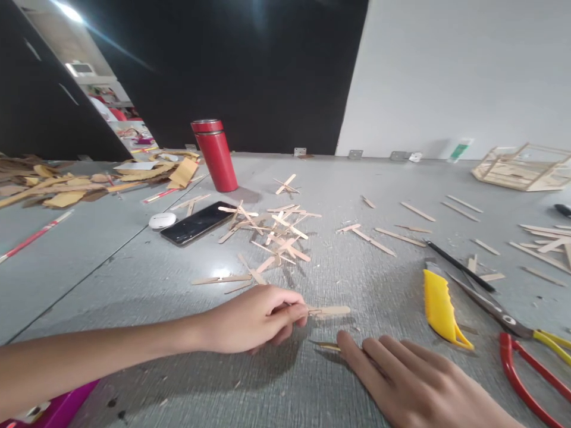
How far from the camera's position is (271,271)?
0.318 m

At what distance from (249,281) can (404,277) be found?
0.245 meters

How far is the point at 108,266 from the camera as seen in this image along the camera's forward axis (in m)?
0.329

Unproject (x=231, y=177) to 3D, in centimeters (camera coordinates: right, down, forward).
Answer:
(-14.9, -13.3, 52.0)

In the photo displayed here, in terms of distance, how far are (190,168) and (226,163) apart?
0.224 meters

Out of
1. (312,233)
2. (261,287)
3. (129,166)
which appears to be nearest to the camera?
(261,287)

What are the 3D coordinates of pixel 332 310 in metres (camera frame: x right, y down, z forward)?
(0.058, 0.161, 0.246)

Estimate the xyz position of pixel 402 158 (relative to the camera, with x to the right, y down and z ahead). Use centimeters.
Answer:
(44.8, -28.4, 75.0)

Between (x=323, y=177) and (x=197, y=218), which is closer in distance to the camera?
(x=197, y=218)

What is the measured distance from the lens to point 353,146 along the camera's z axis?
74.3cm

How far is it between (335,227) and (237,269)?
0.727 ft

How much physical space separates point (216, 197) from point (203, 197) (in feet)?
0.105

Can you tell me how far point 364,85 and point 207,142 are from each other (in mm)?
556

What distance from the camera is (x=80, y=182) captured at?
1.831 feet

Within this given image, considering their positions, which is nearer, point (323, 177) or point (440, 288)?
point (440, 288)

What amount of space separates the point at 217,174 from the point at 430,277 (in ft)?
1.695

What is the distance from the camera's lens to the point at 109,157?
0.708 meters

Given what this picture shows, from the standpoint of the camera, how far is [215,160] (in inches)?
18.27

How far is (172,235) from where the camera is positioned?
1.270ft

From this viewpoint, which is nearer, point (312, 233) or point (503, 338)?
point (503, 338)

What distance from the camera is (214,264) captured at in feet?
1.080

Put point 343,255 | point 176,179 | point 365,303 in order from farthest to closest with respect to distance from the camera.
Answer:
point 176,179
point 343,255
point 365,303

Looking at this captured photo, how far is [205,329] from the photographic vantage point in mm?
182
